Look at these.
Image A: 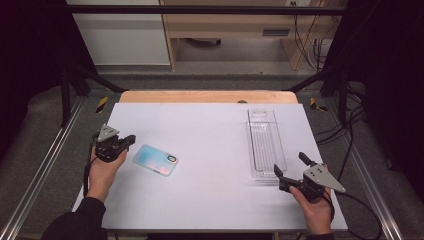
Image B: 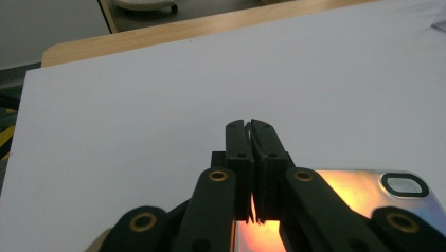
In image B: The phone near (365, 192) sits 17.6 centimetres from the camera.
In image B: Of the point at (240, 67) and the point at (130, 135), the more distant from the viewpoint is the point at (240, 67).
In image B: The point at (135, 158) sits 19.4 centimetres from the camera.
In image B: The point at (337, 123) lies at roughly 22.2 centimetres from the camera.
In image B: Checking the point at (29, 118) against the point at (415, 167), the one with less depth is the point at (415, 167).
